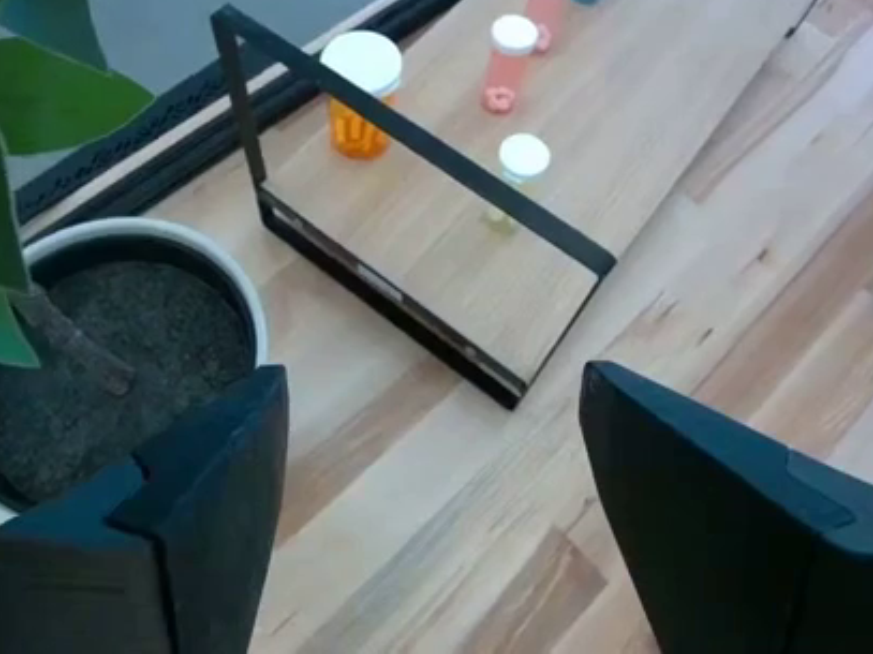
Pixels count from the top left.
Suppose the bottle located at x=515, y=33 was accidentally set down in the round white cap located at x=361, y=54's spot. To return it, should it go left or right in this view?
=> right
If the bottle located at x=515, y=33 is dragged toward the round white cap located at x=361, y=54, which side of the bottle located at x=515, y=33 leads, left or right?
=> left
